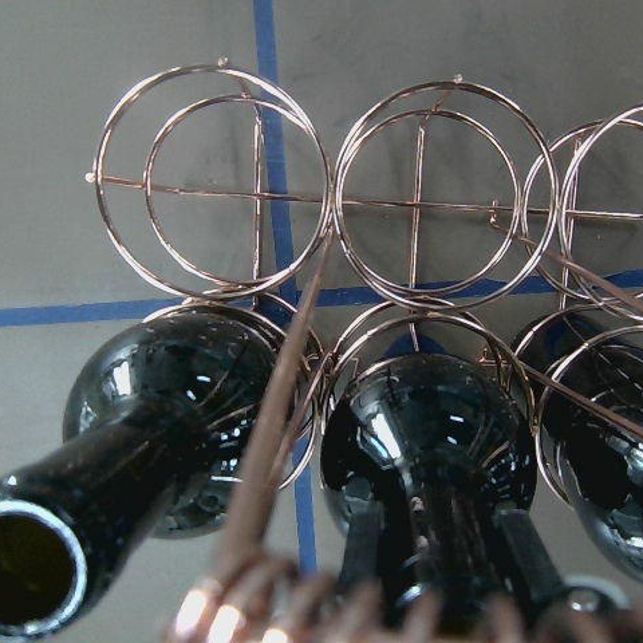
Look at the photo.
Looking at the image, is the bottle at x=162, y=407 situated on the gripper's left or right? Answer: Left.
